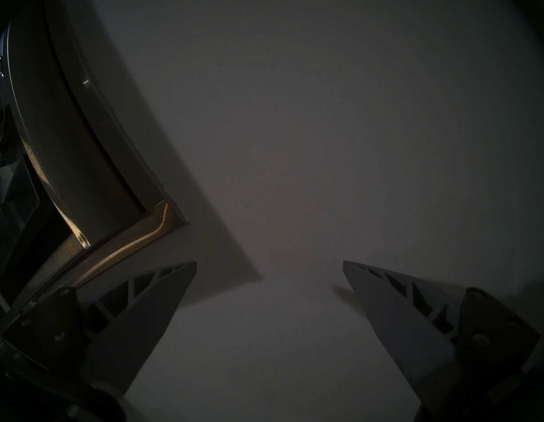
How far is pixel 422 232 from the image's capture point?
158 mm

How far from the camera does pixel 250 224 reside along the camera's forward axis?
164 mm

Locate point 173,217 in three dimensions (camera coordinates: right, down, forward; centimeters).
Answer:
(-7.6, 0.5, 16.2)

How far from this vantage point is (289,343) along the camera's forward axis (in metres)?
0.21

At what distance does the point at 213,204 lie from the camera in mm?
160

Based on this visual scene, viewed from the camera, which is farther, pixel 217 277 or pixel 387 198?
pixel 217 277

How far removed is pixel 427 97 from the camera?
12.4cm

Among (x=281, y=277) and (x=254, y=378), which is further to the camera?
(x=254, y=378)

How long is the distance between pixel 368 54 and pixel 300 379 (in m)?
0.32

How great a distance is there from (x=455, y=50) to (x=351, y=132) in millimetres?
96

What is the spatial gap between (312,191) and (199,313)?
16.0 centimetres

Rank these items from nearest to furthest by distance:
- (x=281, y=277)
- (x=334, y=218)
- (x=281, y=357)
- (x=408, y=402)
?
(x=334, y=218), (x=281, y=277), (x=281, y=357), (x=408, y=402)

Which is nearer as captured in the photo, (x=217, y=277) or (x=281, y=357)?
(x=217, y=277)

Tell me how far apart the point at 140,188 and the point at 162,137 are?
43 mm

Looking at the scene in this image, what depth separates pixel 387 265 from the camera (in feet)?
0.56

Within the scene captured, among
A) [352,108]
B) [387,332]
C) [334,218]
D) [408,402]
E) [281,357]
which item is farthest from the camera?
[408,402]

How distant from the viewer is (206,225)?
0.548 ft

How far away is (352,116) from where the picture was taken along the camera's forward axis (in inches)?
5.20

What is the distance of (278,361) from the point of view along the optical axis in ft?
0.73

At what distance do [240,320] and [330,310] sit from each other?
0.279 feet

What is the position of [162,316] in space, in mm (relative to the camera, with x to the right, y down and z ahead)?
(-44, 42, 81)

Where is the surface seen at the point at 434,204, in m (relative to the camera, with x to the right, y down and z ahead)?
(0.122, -0.005, 0.149)

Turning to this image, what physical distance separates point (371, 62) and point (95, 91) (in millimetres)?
192
